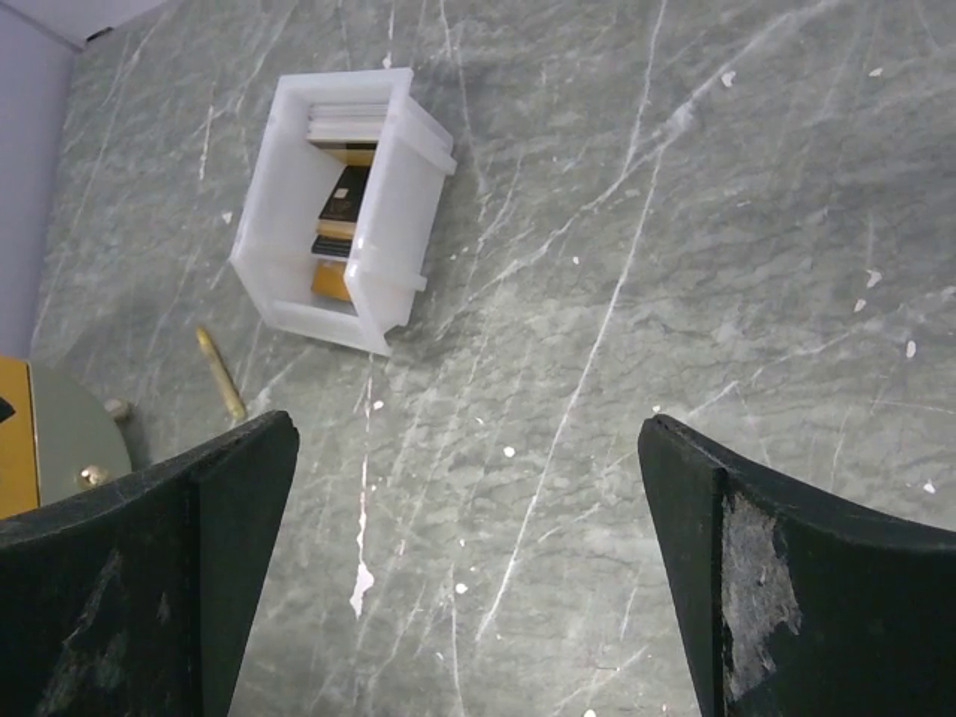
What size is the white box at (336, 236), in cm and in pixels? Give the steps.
Physical span ≈ 18.9 cm
Endpoints: (310, 337), (379, 70)
Span in pixels = √((379 − 310)² + (337 − 70)²) = 276 px
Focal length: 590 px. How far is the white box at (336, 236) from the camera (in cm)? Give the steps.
Distance from the camera = focal length × physical span / span in pixels = 590 × 18.9 / 276 = 40.4 cm
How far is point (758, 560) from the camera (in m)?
0.084
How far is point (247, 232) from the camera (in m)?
0.417
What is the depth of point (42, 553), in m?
0.068
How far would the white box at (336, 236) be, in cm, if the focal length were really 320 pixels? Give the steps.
Distance from the camera = focal length × physical span / span in pixels = 320 × 18.9 / 276 = 21.9 cm
